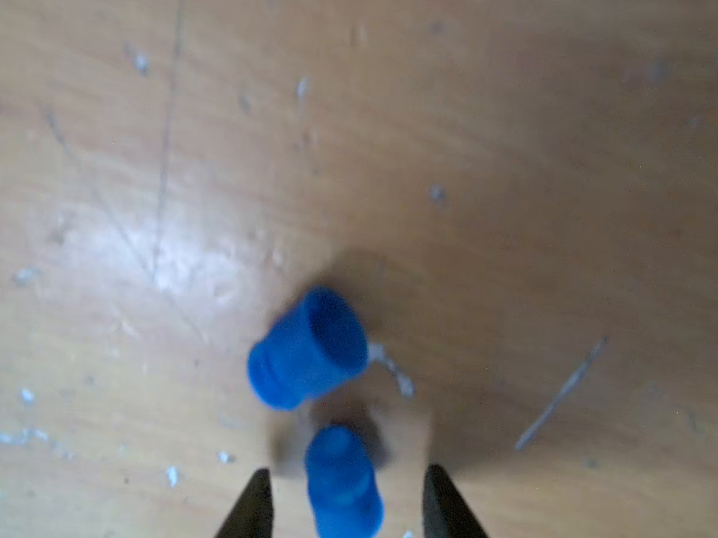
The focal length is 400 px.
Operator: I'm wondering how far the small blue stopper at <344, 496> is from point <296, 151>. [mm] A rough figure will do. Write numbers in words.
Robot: Sixty-three millimetres
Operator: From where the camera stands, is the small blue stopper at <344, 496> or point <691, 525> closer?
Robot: The small blue stopper at <344, 496>
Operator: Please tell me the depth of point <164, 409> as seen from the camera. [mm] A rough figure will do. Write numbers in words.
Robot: Eighty-nine millimetres
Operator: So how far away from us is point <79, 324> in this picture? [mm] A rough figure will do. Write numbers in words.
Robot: Seventy-nine millimetres
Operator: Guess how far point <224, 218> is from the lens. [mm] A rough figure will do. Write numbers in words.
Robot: Sixty-nine millimetres
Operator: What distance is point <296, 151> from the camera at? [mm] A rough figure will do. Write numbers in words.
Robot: Sixty-four millimetres
